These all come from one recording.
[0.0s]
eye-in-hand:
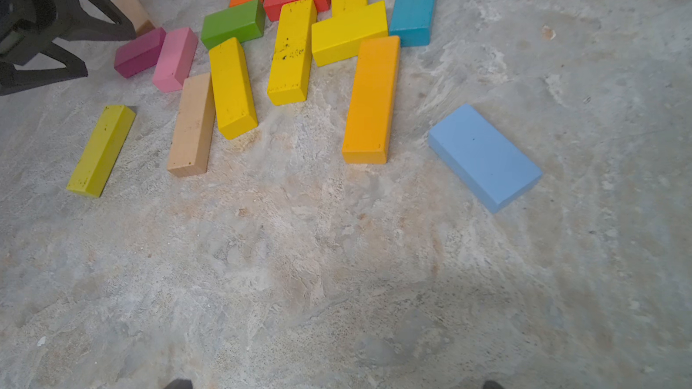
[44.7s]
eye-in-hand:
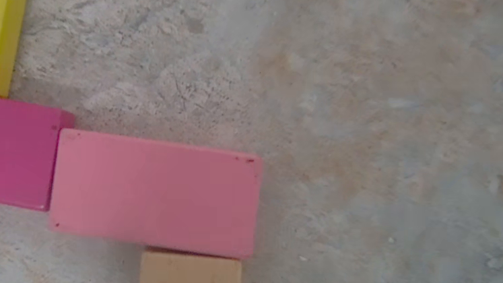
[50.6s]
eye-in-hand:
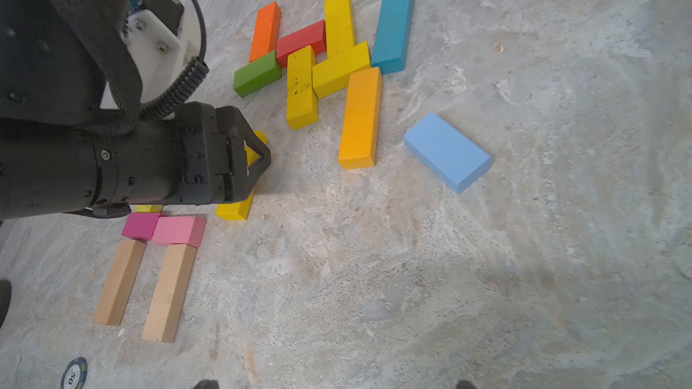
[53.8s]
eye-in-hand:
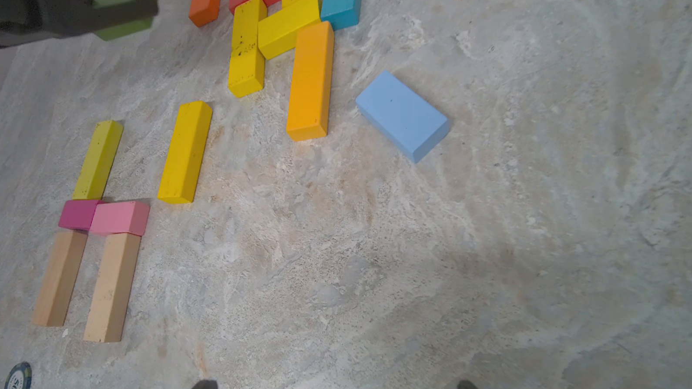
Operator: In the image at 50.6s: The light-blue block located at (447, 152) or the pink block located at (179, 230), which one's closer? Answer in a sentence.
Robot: Of the pink block located at (179, 230) and the light-blue block located at (447, 152), the camera is closer to the light-blue block.
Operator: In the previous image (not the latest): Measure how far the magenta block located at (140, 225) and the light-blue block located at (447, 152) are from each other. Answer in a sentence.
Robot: distance from the magenta block located at (140, 225) to the light-blue block located at (447, 152) is roughly 341 millimeters
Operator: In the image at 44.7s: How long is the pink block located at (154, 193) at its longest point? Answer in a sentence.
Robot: Measured along its longest side, the pink block located at (154, 193) is about 61 millimeters.
